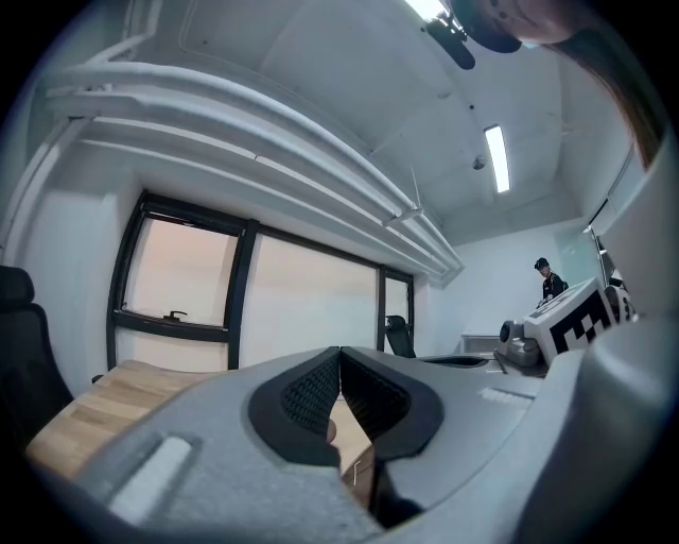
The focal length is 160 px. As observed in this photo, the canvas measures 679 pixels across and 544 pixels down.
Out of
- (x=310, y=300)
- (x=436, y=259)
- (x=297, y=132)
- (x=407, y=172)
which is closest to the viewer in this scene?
(x=297, y=132)

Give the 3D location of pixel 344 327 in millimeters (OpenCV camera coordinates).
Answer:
(53, 650, 1735)

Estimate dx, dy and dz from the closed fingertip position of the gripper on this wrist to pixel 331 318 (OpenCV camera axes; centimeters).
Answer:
(-9.2, 45.7, 153.4)

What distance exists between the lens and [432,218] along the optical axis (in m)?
3.03

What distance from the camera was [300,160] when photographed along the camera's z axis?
0.88 m

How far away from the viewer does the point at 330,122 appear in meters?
1.52

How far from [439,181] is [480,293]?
2272 millimetres

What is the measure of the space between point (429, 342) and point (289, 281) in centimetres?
254.8

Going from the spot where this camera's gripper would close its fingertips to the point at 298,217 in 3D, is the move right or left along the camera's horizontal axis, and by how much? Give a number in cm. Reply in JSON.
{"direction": "left", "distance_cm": 32.7}

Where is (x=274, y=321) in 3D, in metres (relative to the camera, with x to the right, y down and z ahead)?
(-0.553, 0.437, 1.267)

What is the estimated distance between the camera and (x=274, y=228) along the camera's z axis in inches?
52.95

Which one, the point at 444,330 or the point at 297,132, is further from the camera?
the point at 444,330

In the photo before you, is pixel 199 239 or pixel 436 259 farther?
pixel 436 259

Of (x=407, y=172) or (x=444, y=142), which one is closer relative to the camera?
(x=444, y=142)

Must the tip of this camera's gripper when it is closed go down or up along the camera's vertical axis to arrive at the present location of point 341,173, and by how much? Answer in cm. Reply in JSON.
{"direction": "up", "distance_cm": 74.1}

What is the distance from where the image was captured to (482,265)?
2594mm

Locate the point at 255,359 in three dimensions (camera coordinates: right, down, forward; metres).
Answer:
(-0.678, 0.723, 1.103)

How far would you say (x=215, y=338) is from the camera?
3.029 ft

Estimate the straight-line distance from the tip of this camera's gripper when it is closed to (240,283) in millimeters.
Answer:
1209

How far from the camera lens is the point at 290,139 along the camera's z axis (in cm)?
83.9

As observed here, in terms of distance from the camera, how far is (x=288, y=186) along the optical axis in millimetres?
1152

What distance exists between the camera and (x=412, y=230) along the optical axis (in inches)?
66.28

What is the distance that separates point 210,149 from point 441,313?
4.14 m

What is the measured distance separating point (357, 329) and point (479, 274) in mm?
2758

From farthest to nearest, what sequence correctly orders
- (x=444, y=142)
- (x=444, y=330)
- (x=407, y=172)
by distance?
(x=444, y=330), (x=407, y=172), (x=444, y=142)

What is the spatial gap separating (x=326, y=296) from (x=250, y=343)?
83.6 centimetres

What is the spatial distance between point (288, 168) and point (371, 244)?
1.14 meters
